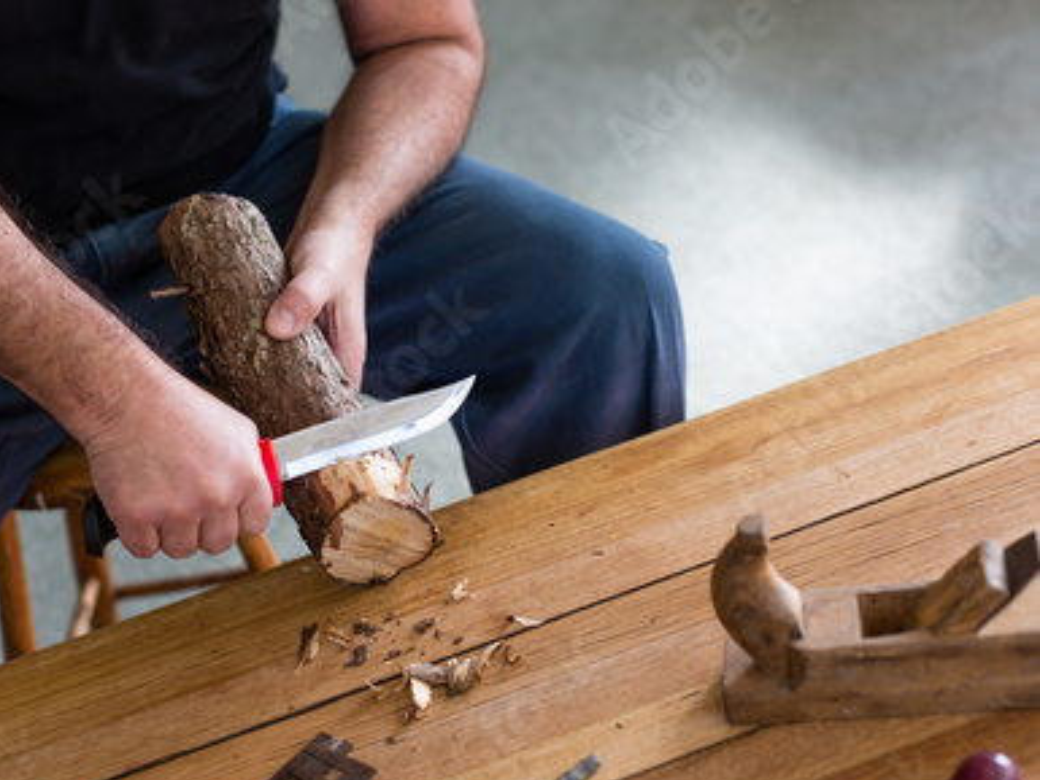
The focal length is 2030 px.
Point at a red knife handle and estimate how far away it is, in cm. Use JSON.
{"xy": [109, 530], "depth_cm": 125.0}
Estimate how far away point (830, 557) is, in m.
1.129
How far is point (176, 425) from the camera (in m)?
1.217
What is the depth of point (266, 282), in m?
1.294
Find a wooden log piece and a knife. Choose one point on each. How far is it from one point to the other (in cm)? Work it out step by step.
Wooden log piece: at (290, 390), depth ≈ 125.9 cm
Knife: at (322, 446), depth ≈ 118.4 cm
Gap in the image plane ≈ 4.1 cm
Depth gap = 125.9 − 118.4 = 7.5 cm
Distance = √(gap in the image plane² + depth gap²) = √(4.1² + 7.5²) = 8.5 cm
